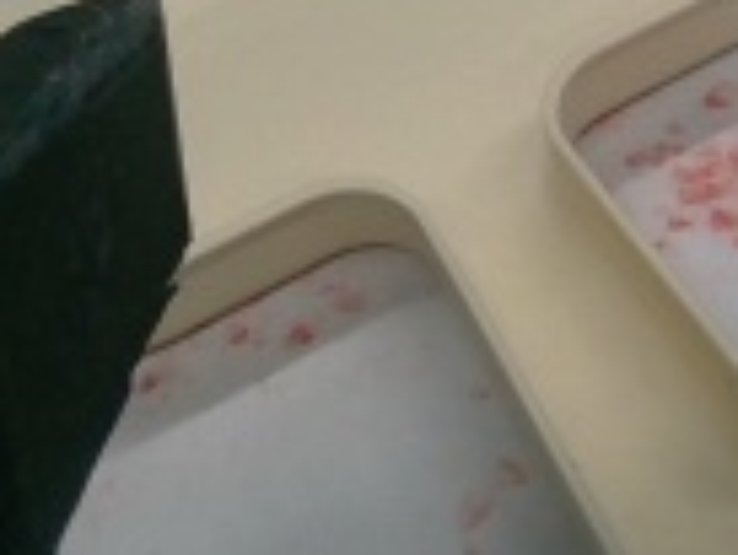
Query: Who's closer to the camera, point (342, 212) or point (72, 331)?
A. point (72, 331) B. point (342, 212)
Result: A. point (72, 331)
Query: Give me the range from the camera to point (347, 148).
A. 103 millimetres B. 208 millimetres C. 51 millimetres D. 422 millimetres
Result: B. 208 millimetres
Query: Tell me the distance from the viewpoint to point (72, 67).
A. 94 millimetres B. 149 millimetres
Result: A. 94 millimetres
Query: Estimate depth: point (530, 126).
A. 107 millimetres B. 198 millimetres
Result: B. 198 millimetres
Query: From where the camera stands, is point (347, 72) or point (78, 304) closer?
A. point (347, 72) B. point (78, 304)
Result: B. point (78, 304)
Query: How far would I have to move to get from point (72, 331) to point (72, 67) in a straight line?
A. 21 millimetres B. 36 millimetres C. 62 millimetres D. 107 millimetres
Result: A. 21 millimetres
